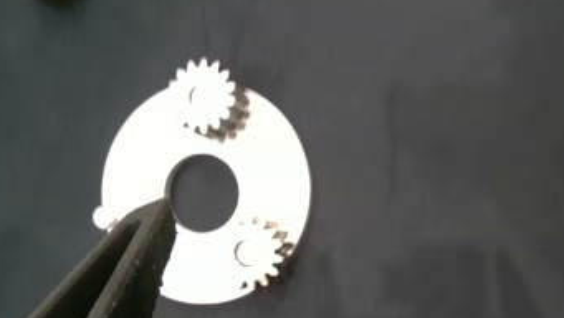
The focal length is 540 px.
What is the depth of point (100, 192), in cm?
35.5
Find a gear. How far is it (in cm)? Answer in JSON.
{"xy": [209, 95], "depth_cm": 30.4}
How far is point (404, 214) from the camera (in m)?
0.32
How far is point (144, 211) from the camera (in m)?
0.12
